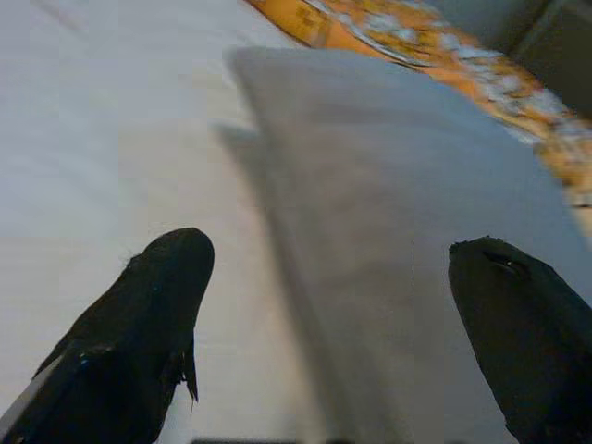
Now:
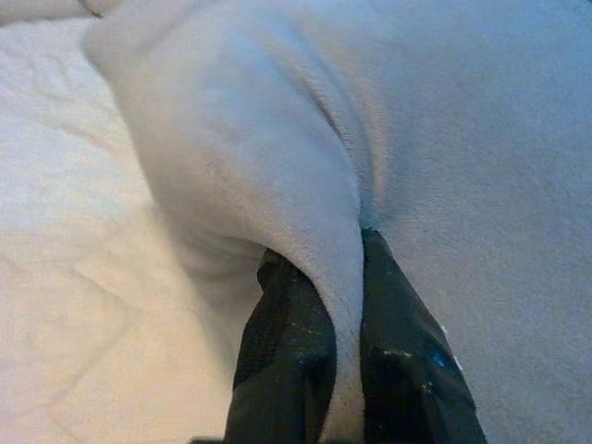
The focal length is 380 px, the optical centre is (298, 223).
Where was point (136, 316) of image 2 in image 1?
[151, 220]
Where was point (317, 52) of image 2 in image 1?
out of view
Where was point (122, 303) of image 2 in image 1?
[136, 205]
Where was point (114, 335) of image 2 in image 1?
[128, 233]
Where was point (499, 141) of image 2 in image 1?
out of view
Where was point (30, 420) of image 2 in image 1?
[42, 298]
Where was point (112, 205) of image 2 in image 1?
[118, 105]
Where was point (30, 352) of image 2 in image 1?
[36, 233]
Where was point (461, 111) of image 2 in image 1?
out of view
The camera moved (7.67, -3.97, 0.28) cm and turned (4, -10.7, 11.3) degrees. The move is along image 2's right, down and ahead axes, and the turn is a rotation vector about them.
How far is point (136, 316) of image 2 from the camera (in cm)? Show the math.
Same point in image 1: (151, 220)
Lens distortion: small
Without the rotation = (151, 220) rotated by (-4, 10.7, -11.3) degrees = (232, 267)
Parallax in x = 232 − 136 = 96 px
Pixels from centre = 232 − 298 = -66 px
Depth = (focal length × move right − pixels from centre × move ahead) ÷ parallax = (380 × 7.67 − (-66) × 0.28) ÷ 96 = (2914.6 − (-18.48)) ÷ 96 = 2933.08 ÷ 96 = 30.6 cm
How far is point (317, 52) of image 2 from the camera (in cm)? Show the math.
Same point in image 1: out of view, so can't triangulate
Estimated depth ≈ 9.8 cm
